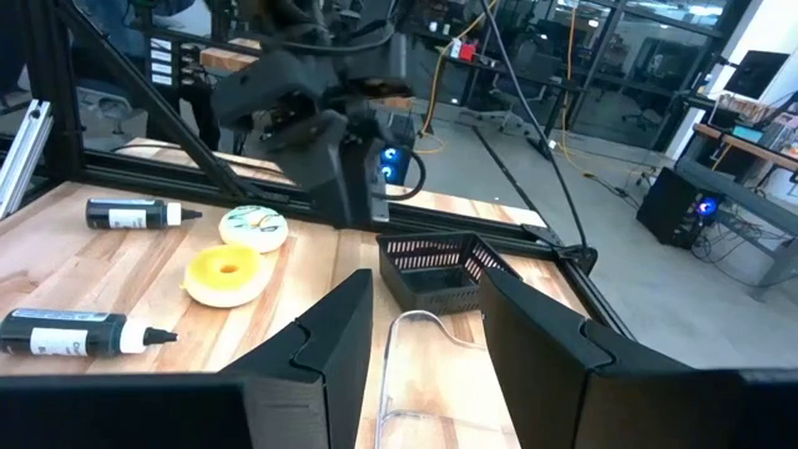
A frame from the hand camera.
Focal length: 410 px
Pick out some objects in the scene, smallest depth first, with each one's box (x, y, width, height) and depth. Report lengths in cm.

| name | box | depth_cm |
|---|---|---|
| black bottle | [0, 308, 177, 49] | 30.7 |
| yellow donut toy | [183, 244, 88, 64] | 41.6 |
| black bottle | [86, 198, 116, 31] | 45.6 |
| yellow donut toy | [218, 206, 70, 47] | 49.8 |
| black plastic basket | [377, 232, 143, 82] | 55.2 |
| black computer tower | [636, 168, 85, 80] | 299.7 |
| black monitor | [724, 51, 65, 48] | 328.1 |
| black office chair | [486, 41, 74, 91] | 407.4 |
| black monitor | [535, 20, 51, 41] | 442.7 |
| black office chair | [621, 91, 41, 40] | 486.2 |

